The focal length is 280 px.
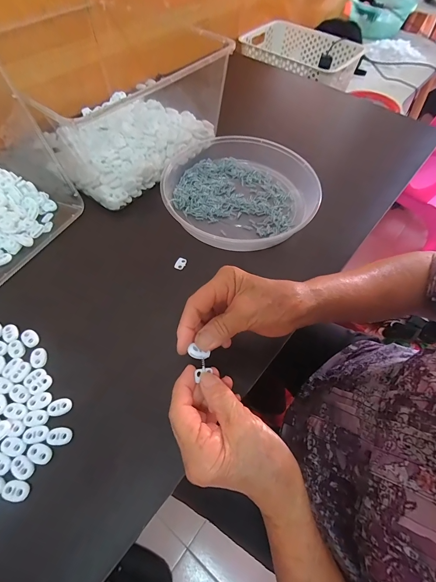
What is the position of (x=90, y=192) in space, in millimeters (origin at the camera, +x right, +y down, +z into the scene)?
(-192, -148, 437)

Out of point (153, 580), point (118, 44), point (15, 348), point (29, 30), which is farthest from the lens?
point (153, 580)

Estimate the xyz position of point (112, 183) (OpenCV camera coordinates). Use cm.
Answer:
(-15.8, -16.2, 43.7)

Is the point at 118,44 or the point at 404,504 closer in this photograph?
the point at 404,504

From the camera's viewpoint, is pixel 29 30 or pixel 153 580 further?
pixel 153 580

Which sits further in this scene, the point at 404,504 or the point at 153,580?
the point at 153,580

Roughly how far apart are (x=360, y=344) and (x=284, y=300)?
31.4 centimetres

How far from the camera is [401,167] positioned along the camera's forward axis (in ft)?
1.649

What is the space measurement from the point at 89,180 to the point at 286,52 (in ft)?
2.907

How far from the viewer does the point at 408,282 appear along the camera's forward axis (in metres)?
0.301

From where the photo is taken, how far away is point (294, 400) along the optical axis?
0.436m

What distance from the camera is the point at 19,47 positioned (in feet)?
1.586

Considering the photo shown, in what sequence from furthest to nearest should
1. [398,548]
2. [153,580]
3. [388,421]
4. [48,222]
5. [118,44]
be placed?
1. [153,580]
2. [118,44]
3. [48,222]
4. [388,421]
5. [398,548]

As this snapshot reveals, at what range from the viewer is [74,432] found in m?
0.273

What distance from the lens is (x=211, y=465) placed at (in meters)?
0.185

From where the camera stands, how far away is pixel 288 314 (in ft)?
0.793

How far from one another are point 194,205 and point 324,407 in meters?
0.343

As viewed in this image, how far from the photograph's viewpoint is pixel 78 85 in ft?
1.886

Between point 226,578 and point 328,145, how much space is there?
3.823 ft

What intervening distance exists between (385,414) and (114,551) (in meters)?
0.266

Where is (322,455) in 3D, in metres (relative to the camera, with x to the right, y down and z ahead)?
(0.120, 0.188, 0.307)

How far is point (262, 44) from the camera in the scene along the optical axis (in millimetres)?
910

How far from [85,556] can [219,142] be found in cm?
56.7
